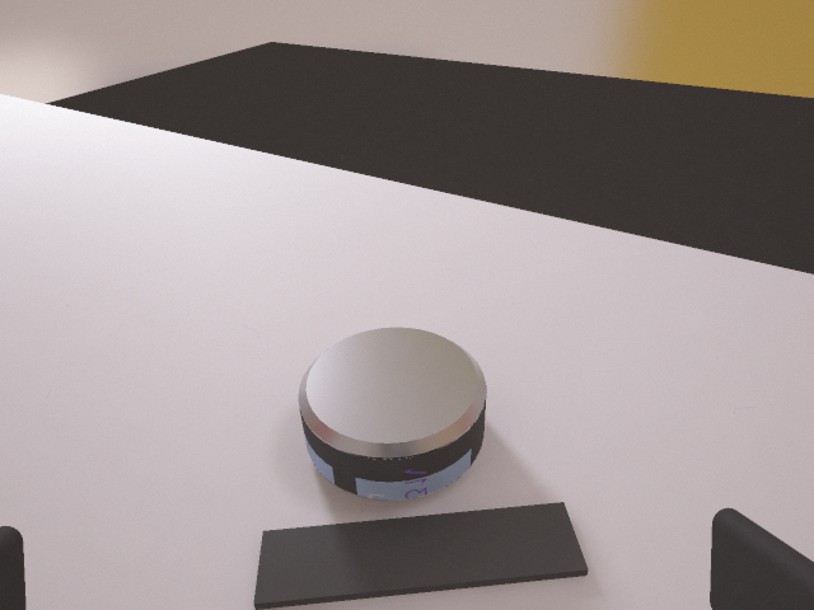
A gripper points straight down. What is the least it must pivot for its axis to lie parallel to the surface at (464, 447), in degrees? 0
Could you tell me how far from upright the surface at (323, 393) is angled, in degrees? 90
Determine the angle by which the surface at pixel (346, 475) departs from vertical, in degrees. 0
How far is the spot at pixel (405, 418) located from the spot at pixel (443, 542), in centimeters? 5
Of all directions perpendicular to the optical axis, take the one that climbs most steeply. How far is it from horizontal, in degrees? 55
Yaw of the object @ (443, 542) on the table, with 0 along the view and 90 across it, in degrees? 86
